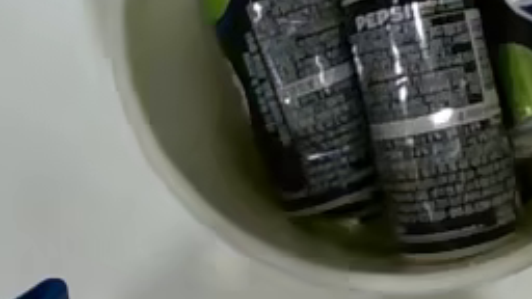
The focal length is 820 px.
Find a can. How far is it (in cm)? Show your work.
Pixel: (443, 152)
Opposite edges: (371, 132), (498, 102)
Size in the image = sqrt((498 - 371)^2 + (132 - 102)^2) = 130 px
Real size: about 5.1 cm
Distance = focal length * real size / size in the image = 820 * 5.1 / 130 = 32.2 cm
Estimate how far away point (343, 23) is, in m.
0.334
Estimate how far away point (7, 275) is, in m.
0.495
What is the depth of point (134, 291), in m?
0.487
